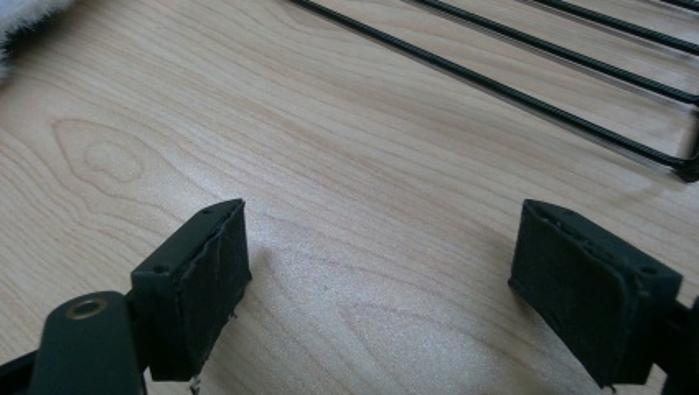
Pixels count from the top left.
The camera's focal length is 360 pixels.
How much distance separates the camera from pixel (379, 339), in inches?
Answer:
Depth: 4 in.
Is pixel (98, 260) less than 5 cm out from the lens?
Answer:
no
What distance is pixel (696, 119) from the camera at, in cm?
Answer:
13 cm.
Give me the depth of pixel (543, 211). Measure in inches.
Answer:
Looks like 3 in.
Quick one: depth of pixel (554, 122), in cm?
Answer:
The depth is 13 cm.
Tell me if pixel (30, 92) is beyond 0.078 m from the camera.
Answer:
yes
